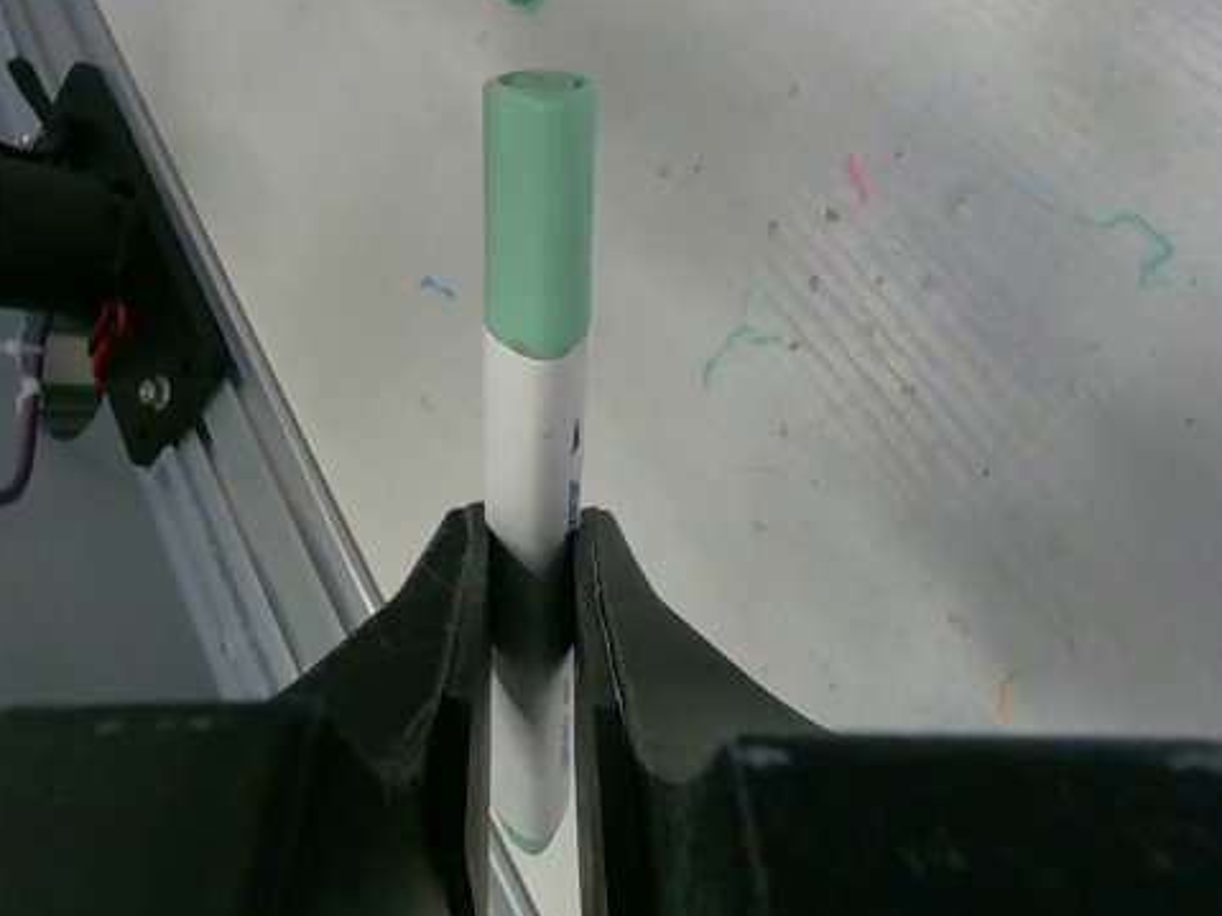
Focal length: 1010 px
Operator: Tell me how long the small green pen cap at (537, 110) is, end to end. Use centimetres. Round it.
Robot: 3 cm
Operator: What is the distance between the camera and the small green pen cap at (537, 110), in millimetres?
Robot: 103 mm
